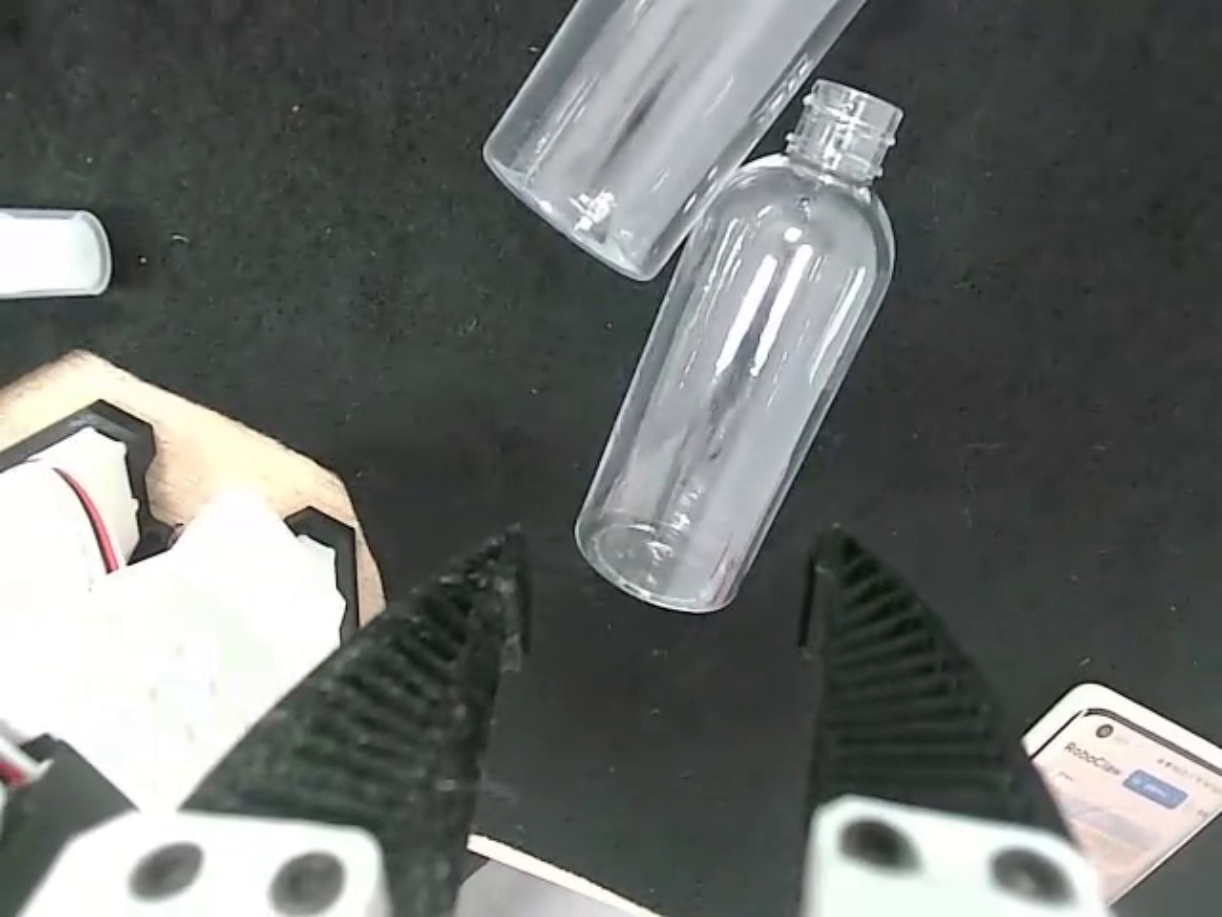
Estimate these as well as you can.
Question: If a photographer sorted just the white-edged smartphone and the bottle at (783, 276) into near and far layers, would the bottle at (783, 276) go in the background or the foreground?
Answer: The foreground

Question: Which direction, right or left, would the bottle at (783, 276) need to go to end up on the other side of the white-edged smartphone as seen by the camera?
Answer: Right

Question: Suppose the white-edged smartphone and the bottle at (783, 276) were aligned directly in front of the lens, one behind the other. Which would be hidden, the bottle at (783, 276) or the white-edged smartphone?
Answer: The white-edged smartphone

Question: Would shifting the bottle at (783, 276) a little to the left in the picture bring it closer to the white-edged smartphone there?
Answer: No

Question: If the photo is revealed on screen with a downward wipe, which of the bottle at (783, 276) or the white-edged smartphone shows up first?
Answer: The bottle

